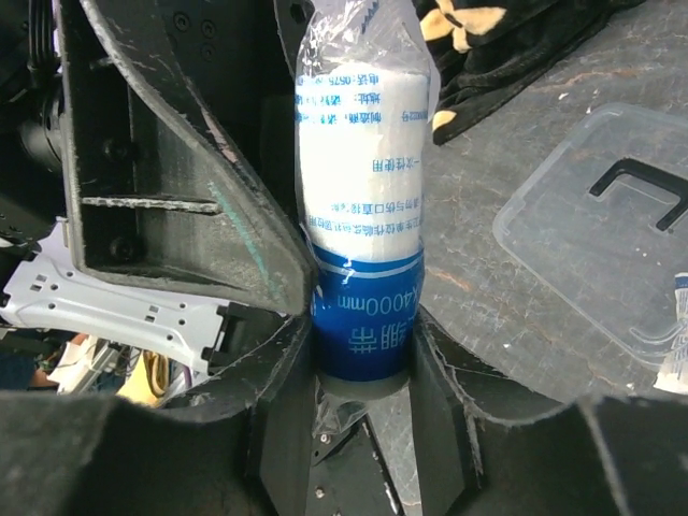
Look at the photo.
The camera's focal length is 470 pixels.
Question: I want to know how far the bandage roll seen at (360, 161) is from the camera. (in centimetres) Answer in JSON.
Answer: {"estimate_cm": 10.1}

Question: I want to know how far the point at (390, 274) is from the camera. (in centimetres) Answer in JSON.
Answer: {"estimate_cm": 11.1}

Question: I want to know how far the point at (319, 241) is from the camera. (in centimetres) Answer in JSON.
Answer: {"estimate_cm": 11.2}

